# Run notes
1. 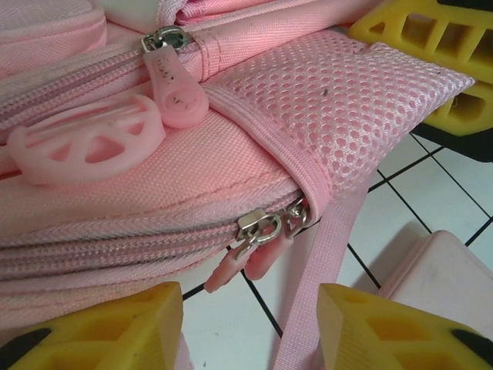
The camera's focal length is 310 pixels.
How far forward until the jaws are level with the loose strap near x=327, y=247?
13.8 cm.
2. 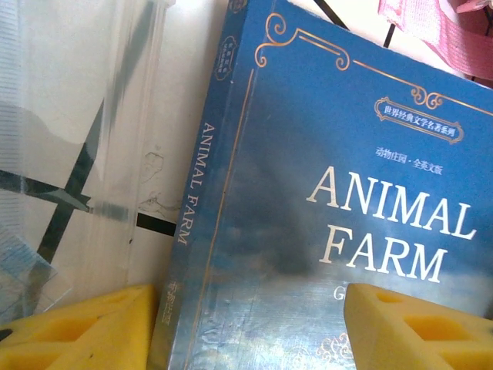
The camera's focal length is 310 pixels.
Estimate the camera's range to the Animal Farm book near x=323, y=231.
9.7 cm.
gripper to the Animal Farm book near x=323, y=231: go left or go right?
Right.
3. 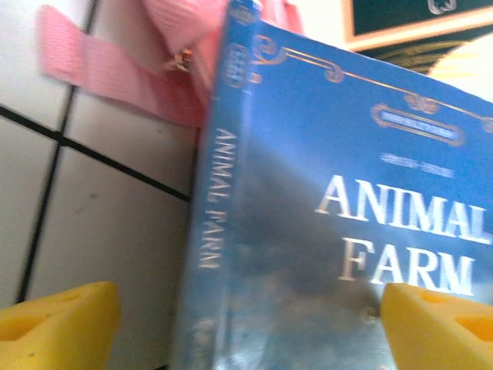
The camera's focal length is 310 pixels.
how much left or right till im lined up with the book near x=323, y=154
2.4 cm to the right.
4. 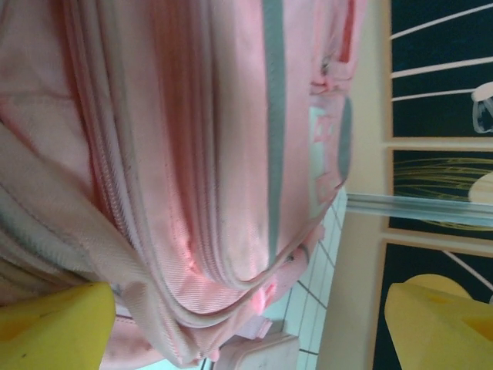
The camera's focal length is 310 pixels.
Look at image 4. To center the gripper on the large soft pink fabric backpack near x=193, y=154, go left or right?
Left.
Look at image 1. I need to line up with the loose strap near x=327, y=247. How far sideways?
6.7 cm to the right.
